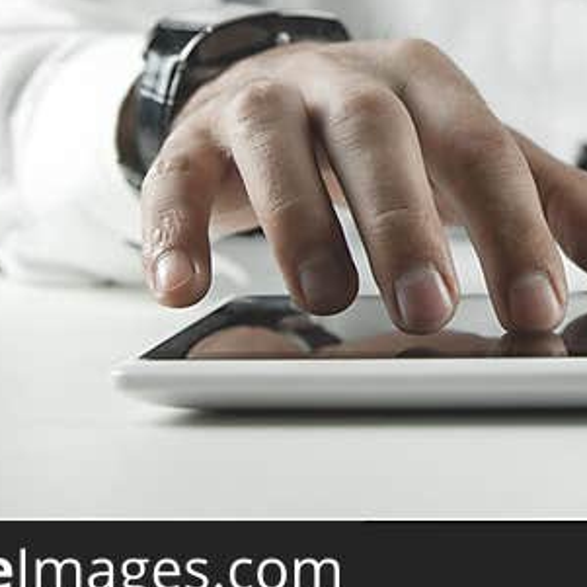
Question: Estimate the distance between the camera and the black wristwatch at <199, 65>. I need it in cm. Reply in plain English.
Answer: Estimated at 85.7 centimetres.

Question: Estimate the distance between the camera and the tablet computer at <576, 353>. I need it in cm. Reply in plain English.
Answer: Estimated at 64.1 centimetres.

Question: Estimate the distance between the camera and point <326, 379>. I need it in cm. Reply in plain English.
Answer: Estimated at 62.1 centimetres.

